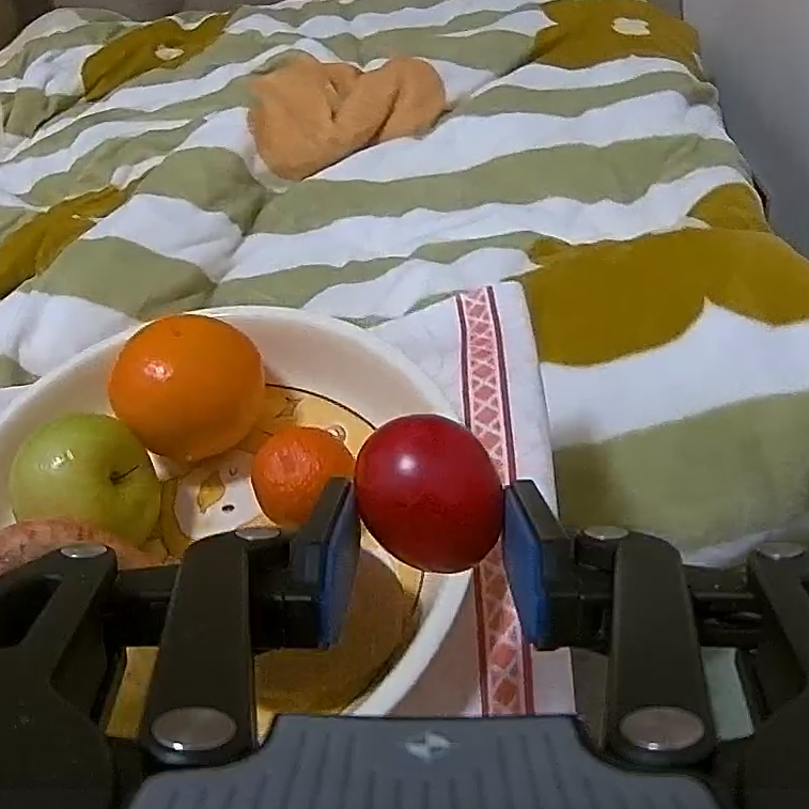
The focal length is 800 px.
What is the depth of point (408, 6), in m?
1.108
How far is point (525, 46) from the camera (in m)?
0.920
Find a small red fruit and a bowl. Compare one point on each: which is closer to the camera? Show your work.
Small red fruit: pixel (428, 488), depth ≈ 13.3 cm
Bowl: pixel (333, 377), depth ≈ 30.7 cm
Comparison: 13.3 < 30.7
Answer: small red fruit
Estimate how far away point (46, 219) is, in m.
0.754
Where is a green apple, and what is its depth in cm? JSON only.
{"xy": [78, 464], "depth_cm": 24.1}
